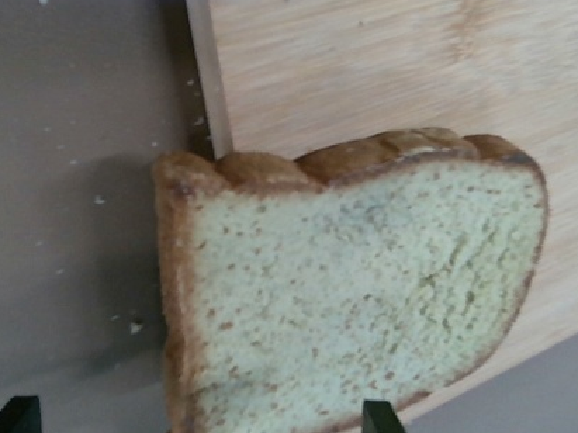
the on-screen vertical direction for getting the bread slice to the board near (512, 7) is up
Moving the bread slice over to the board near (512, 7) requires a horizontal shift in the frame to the right.
